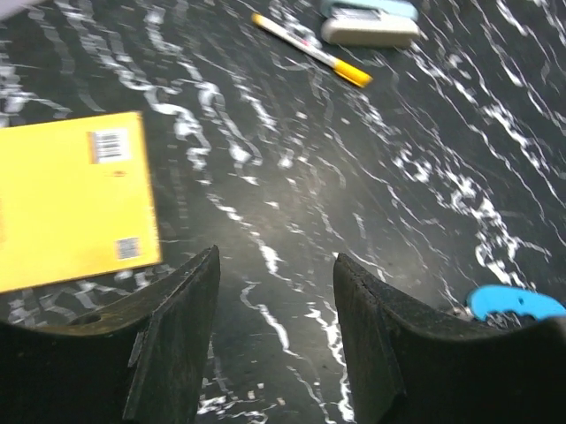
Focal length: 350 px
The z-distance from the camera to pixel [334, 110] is 37.8 cm.
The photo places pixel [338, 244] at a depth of 35.3 cm.
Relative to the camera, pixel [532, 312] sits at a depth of 36.5 cm.
